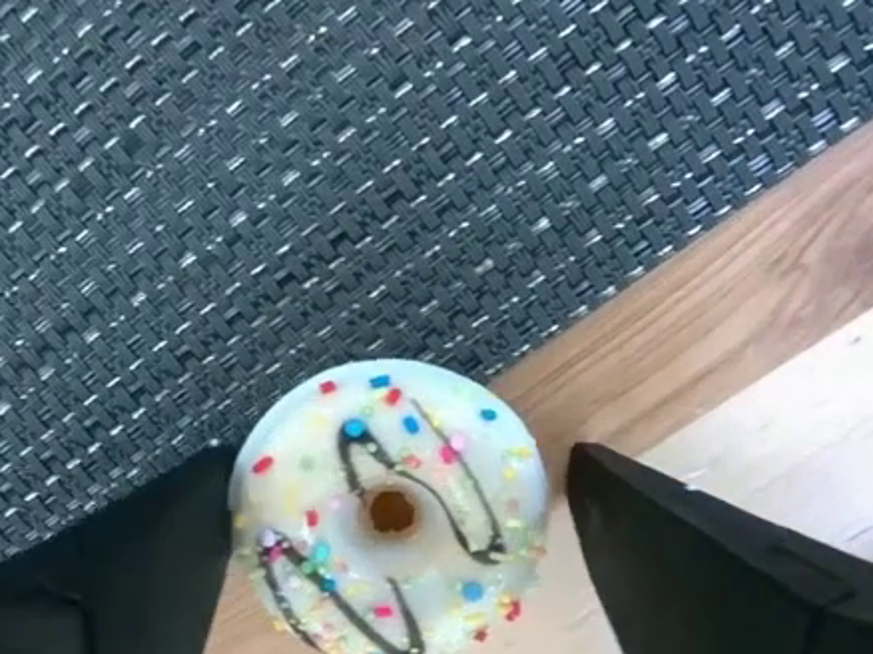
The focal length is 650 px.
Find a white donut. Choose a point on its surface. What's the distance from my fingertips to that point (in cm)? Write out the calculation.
Where the fingertips would meet: pixel (410, 479), depth ≈ 11.0 cm
White donut: pixel (391, 481), depth ≈ 8.8 cm
Forward = object depth − fingertip depth = 8.8 − 11.0 = -2.2 cm
Right of the fingertips ≈ -0.4 cm
Down from the fingertips ≈ -0.3 cm
Total distance = √(forward² + right² + down²) = √((-2.2)² + (-0.4)² + (-0.3)²) = 2.3 cm
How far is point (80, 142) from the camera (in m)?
0.10
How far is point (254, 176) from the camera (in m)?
0.10
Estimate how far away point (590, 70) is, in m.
0.09
